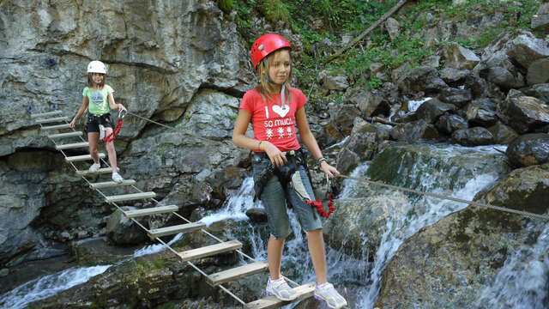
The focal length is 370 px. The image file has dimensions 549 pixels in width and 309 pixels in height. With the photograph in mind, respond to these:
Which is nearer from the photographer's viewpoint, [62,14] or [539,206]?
[539,206]

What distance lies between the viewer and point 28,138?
6.38 meters

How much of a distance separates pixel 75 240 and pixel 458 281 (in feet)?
20.5

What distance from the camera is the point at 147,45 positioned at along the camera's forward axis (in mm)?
6969

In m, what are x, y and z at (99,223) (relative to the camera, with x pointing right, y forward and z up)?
(-3.41, 7.11, -1.34)

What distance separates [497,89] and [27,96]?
847cm

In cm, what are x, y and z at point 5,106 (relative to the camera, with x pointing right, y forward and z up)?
(-455, 619, 82)

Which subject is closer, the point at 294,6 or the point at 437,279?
the point at 437,279

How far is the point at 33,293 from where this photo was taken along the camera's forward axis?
5.12 meters

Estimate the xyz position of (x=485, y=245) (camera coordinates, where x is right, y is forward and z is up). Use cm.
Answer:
(213, 369, -91)

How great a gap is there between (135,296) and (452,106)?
611 cm

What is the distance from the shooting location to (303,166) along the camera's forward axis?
2.44 m

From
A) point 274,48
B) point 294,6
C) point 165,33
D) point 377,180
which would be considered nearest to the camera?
point 274,48

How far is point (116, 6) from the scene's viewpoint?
21.7ft

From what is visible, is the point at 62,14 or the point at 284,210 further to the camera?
the point at 62,14

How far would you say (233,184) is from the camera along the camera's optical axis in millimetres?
6773

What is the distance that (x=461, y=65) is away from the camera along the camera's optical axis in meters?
8.45

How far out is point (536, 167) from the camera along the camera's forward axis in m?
4.05

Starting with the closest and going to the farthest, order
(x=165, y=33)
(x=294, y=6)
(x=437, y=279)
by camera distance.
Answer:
(x=437, y=279), (x=165, y=33), (x=294, y=6)

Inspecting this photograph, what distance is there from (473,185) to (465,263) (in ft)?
5.76

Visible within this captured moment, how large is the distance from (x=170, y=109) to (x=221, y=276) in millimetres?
5478

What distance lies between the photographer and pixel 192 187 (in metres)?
6.91

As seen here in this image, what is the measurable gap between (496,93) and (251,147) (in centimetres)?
632
